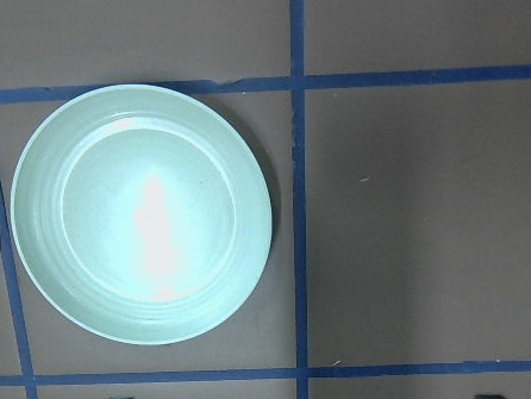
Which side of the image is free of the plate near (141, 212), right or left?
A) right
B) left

A

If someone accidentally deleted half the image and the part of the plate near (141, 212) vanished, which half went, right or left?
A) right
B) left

B

